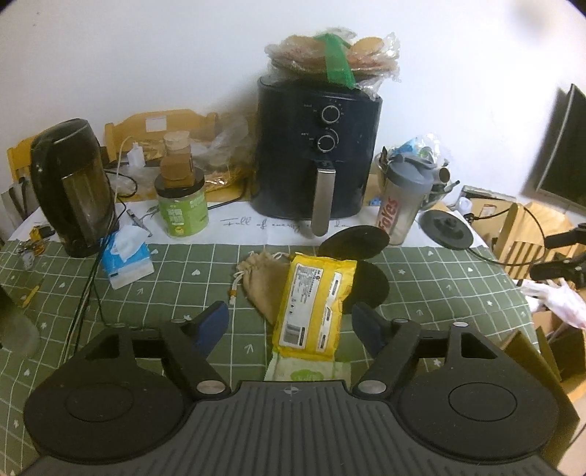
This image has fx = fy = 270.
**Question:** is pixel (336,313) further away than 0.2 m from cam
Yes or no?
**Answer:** Yes

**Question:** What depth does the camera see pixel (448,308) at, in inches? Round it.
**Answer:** 17 in

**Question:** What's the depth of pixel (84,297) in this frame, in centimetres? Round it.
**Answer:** 38 cm

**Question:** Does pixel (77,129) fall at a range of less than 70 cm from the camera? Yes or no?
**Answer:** Yes

